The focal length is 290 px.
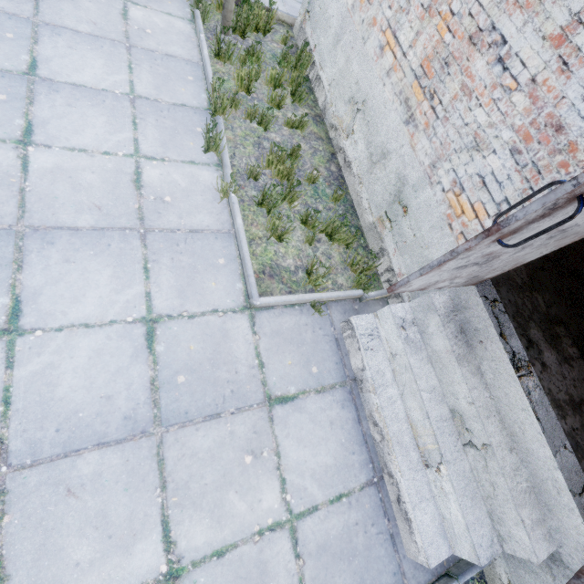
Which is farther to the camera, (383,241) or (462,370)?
(383,241)

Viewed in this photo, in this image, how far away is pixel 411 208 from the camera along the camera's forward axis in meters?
3.62

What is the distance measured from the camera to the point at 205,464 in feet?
8.30

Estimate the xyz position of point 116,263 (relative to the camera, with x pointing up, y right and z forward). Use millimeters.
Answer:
(283, -1732, 2879)

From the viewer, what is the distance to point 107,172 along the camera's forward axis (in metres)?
3.21

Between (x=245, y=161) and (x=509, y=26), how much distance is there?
301 centimetres

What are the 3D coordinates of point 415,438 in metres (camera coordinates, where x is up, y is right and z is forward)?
(-1.53, 1.29, 3.05)

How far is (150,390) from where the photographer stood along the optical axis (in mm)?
2580

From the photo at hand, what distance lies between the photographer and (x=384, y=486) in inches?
120

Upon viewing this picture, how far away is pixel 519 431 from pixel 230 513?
8.88ft

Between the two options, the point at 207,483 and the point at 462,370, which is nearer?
the point at 207,483

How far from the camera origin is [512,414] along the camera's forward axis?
2.76m

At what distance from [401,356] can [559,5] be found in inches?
124

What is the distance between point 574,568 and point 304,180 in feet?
16.1

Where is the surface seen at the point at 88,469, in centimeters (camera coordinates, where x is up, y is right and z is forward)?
(-135, -155, 222)

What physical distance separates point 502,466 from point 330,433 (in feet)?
5.07

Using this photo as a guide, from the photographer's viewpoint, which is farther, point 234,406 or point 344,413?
point 344,413

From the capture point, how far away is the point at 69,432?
227 centimetres

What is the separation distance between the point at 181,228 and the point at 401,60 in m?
3.37

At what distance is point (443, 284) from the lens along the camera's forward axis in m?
2.61

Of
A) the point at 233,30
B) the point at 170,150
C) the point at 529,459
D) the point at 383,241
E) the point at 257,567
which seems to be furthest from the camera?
the point at 233,30

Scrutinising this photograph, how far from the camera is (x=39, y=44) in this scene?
11.5 ft

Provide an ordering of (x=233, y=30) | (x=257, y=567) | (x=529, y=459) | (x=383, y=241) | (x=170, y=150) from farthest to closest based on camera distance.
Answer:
1. (x=233, y=30)
2. (x=383, y=241)
3. (x=170, y=150)
4. (x=529, y=459)
5. (x=257, y=567)
